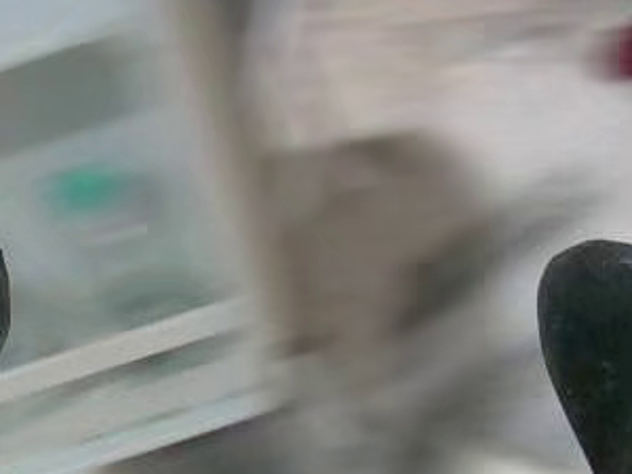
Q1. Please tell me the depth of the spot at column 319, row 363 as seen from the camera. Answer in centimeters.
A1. Around 103.6cm.

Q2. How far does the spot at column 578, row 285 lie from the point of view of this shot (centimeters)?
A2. Roughly 10.1cm from the viewpoint.

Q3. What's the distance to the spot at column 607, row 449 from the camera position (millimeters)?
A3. 91mm or so.

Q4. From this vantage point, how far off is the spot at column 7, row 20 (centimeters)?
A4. Close to 45.3cm.

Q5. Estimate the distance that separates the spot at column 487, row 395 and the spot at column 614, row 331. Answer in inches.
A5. Close to 36.3in.

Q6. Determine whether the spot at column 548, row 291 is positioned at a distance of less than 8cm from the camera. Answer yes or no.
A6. No

